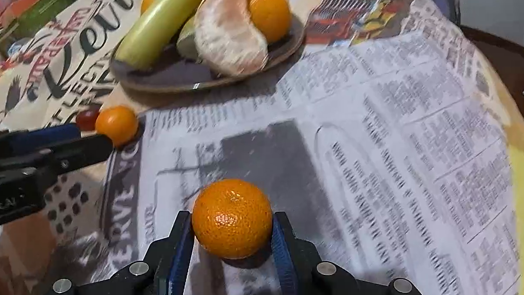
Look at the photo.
If a depth cutoff kept only the closer of the peeled pomelo segment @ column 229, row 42 and the yellowish fruit @ column 231, row 219, would the peeled pomelo segment be cut out? -> Yes.
Suppose I mirror this picture across its vertical axis. Would the dark plate @ column 173, row 75 then appear on the right or left? -> Right.
With fake shallow focus locked on the nearest part of the scene, which of the peeled pomelo segment or the yellowish fruit @ column 231, row 219 would look softer? -> The peeled pomelo segment.
